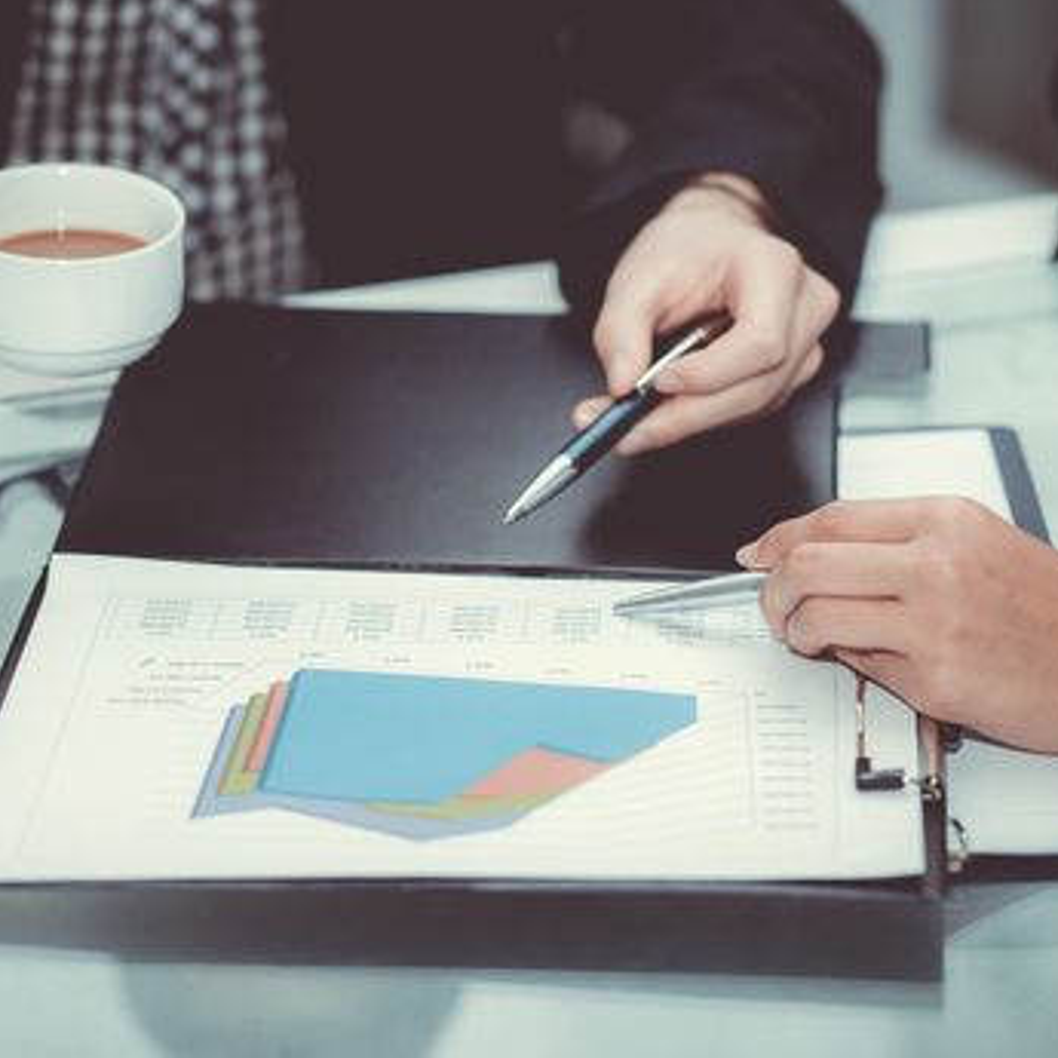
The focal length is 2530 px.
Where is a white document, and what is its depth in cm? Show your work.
Pixel: (249, 630)
Edges: (1, 722), (912, 759)
Apparent span = sqrt((912 - 1)^2 + (759 - 722)^2) = 912 px
Real span: about 28.9 cm
Distance from the camera = focal length * real span / apparent span = 2530 * 28.9 / 912 = 80.2 cm
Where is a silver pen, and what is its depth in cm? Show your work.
Pixel: (611, 421)
Edges: (504, 522), (722, 314)
Apparent span = sqrt((722 - 504)^2 + (522 - 314)^2) = 301 px
Real span: about 10.6 cm
Distance from the camera = focal length * real span / apparent span = 2530 * 10.6 / 301 = 89.1 cm
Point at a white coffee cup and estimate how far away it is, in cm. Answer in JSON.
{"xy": [59, 283], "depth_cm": 88.5}
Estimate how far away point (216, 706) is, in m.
0.810
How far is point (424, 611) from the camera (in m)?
0.848
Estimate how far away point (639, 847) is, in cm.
76.0
